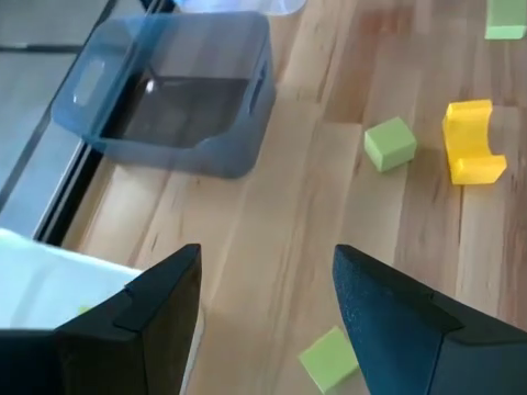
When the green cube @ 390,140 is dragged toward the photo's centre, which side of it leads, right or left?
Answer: Left.
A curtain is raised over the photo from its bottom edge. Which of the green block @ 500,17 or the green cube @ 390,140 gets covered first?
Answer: The green cube.
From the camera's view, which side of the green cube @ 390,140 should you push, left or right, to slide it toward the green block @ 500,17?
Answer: Left.
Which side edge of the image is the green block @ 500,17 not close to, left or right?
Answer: Left.
